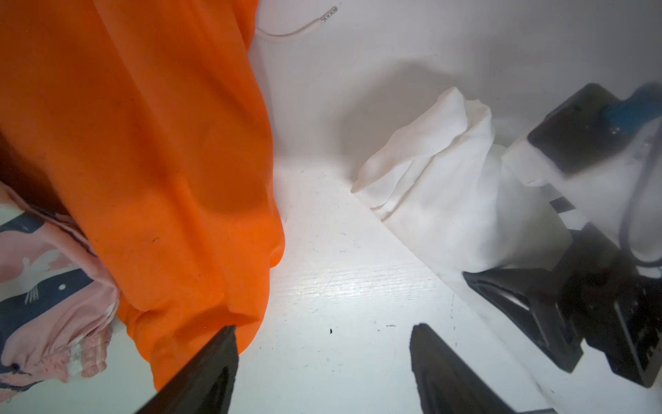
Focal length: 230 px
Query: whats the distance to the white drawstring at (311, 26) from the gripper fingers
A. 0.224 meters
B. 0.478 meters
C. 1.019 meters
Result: A
